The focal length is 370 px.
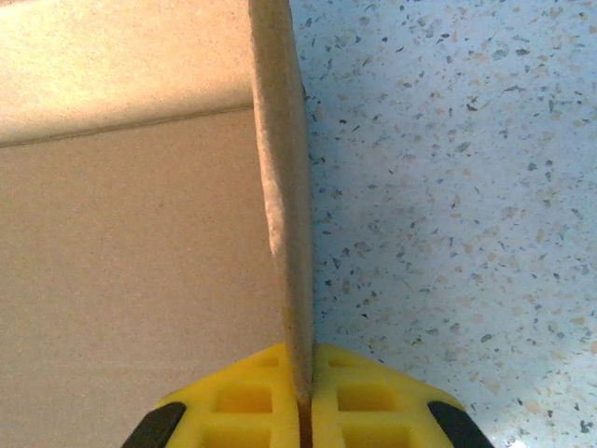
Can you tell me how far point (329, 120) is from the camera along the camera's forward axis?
123 millimetres

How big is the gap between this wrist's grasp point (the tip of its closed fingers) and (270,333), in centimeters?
2.8

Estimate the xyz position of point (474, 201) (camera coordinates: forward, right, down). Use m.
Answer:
(0.112, 0.054, -0.008)

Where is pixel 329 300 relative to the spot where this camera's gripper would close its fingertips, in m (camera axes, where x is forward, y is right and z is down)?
(0.027, 0.008, -0.011)

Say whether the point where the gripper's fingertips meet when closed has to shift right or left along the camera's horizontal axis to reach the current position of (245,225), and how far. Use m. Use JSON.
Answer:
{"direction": "left", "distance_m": 0.019}

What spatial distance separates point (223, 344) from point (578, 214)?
0.117 meters

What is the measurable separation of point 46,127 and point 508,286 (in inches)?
6.71

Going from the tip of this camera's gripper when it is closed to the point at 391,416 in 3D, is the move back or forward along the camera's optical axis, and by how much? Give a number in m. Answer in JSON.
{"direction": "back", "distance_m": 0.034}

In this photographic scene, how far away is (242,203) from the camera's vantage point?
12.2 centimetres

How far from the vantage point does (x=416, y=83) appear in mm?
118

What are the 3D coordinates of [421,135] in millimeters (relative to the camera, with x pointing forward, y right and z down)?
(117, 39, -29)

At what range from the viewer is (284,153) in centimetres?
6.4

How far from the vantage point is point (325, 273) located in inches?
4.75

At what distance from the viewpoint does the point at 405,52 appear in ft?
0.391

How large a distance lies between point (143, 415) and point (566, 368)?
0.450 feet

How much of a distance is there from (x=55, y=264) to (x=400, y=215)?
12.8 centimetres

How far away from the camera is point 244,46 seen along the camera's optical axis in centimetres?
12.2

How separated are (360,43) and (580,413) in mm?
131

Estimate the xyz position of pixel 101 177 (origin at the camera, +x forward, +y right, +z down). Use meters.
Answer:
(0.133, -0.073, -0.018)

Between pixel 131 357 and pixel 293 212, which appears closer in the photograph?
pixel 293 212

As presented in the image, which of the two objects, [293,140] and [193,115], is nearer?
[293,140]

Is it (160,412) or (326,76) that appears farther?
(326,76)

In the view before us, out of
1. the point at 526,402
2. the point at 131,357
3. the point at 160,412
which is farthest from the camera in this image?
the point at 131,357

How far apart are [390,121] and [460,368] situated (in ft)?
0.263

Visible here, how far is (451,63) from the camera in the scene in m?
0.116

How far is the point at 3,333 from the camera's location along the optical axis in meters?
0.141

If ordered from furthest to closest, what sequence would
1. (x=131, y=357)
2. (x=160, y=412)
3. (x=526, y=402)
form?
(x=131, y=357)
(x=526, y=402)
(x=160, y=412)
